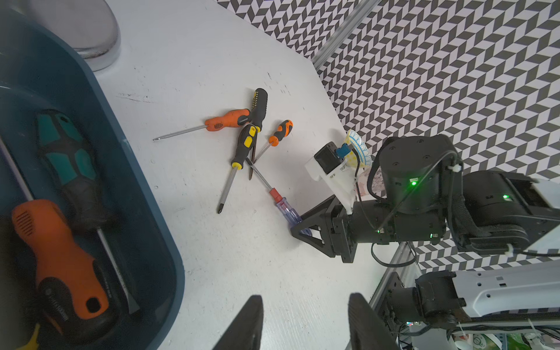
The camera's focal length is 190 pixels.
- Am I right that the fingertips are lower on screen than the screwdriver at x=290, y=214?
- yes
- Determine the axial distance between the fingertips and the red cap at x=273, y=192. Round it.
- 0.23 m
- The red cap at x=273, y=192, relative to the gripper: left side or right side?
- left
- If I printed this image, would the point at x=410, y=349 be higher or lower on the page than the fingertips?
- lower
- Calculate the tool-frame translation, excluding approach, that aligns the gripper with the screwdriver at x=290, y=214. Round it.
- left by 0.01 m and down by 0.10 m
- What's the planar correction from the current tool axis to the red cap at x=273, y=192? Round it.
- left by 0.04 m and down by 0.07 m
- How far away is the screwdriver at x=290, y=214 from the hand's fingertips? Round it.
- 0.24 m
